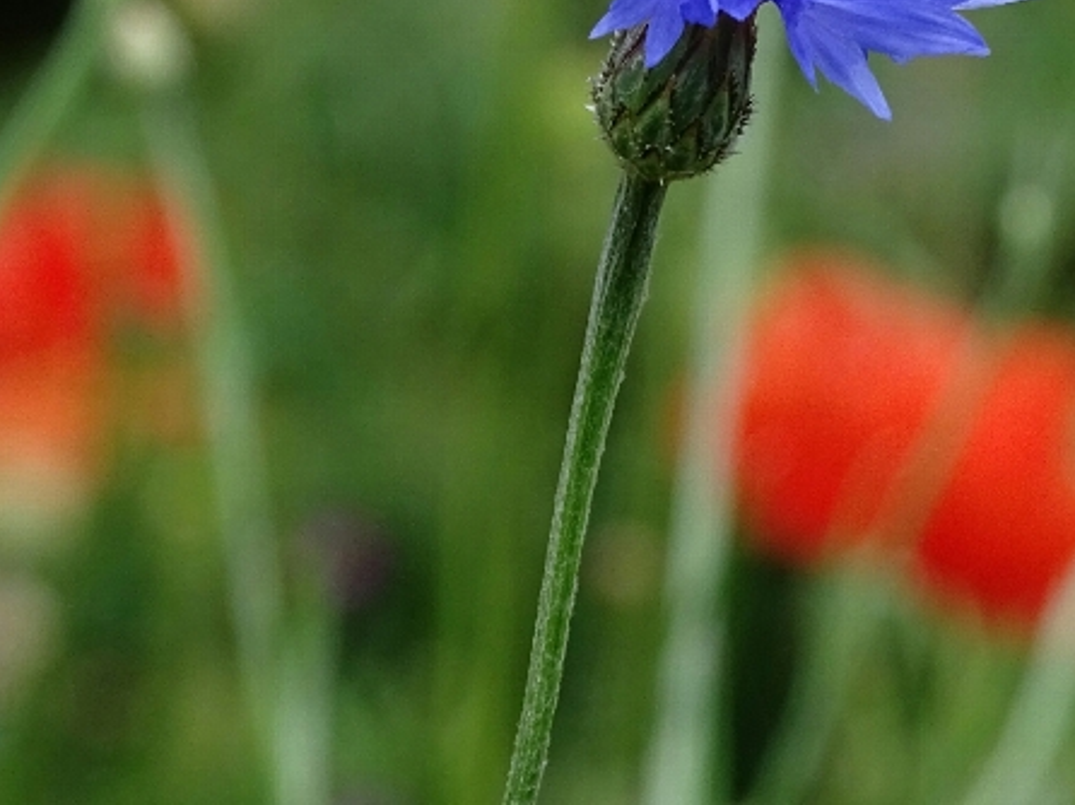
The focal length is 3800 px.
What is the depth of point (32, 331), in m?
0.453
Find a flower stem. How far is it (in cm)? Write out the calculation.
Position in the image: (230, 427)
Opposite edges: (177, 95), (288, 803)
Span in pixels = √((288 - 177)² + (803 - 95)²) = 717 px
True span ≈ 7.1 cm
Depth = focal length · true span / span in pixels = 3800 · 7.1 / 717 = 37.6 cm
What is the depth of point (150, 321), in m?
0.489
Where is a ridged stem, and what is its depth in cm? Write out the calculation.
Position in the image: (584, 463)
Opposite edges: (517, 801), (642, 179)
Span in pixels = √((642 - 517)² + (801 - 179)²) = 634 px
True span ≈ 3.9 cm
Depth = focal length · true span / span in pixels = 3800 · 3.9 / 634 = 23.4 cm
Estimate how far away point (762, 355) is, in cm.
47.2
